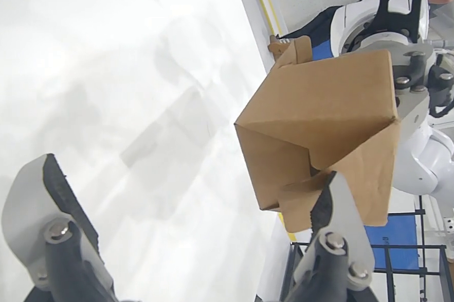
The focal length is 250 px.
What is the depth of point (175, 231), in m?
0.292
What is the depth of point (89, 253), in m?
0.079
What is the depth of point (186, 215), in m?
0.312
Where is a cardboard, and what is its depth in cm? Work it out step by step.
Position in the image: (314, 118)
Edges: (239, 139), (399, 126)
Size in pixels = √((399 − 239)² + (139 − 126)²) = 161 px
Real size ≈ 8.1 cm
Distance = focal length × real size / size in pixels = 250 × 8.1 / 161 = 12.6 cm
